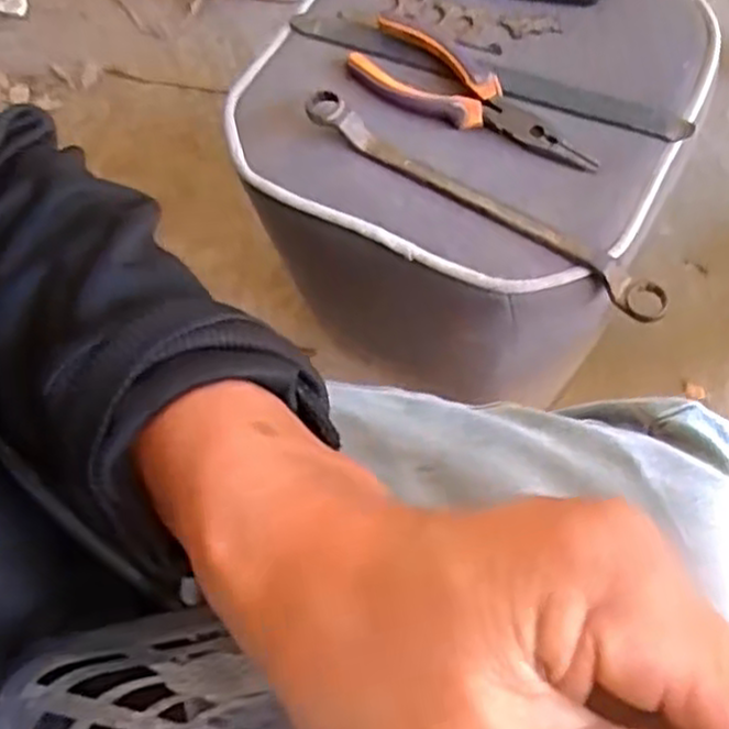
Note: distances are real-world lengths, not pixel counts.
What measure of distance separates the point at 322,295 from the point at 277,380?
1.199 feet

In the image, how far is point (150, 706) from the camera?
0.31 m

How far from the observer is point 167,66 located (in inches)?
38.76

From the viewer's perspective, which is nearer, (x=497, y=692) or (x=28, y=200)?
(x=497, y=692)

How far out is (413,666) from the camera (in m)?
0.16

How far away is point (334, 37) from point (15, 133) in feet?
1.12

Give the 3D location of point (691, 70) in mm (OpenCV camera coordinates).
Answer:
(220, -198, 514)

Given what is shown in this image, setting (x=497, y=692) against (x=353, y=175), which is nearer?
(x=497, y=692)

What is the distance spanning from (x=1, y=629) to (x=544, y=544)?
0.546 ft

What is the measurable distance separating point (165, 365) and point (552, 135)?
37.1 cm

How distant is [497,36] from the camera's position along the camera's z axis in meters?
0.57

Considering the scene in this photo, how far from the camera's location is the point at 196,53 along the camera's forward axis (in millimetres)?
970

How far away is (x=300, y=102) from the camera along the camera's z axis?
21.58 inches

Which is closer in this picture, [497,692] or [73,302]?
[497,692]

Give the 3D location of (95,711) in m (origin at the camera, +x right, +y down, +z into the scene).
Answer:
(-0.085, 0.111, 0.291)

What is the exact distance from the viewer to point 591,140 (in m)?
0.52

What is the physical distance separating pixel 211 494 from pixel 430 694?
75 millimetres

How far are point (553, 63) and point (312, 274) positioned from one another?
0.748ft

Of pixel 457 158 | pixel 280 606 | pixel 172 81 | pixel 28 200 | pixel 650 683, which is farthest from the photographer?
pixel 172 81

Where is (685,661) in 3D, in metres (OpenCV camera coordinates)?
(0.058, 0.053, 0.145)

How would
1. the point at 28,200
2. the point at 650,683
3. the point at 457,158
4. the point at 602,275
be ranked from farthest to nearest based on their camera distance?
1. the point at 457,158
2. the point at 602,275
3. the point at 28,200
4. the point at 650,683

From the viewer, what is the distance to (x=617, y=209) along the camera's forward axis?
0.51m

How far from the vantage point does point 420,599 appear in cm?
16.1
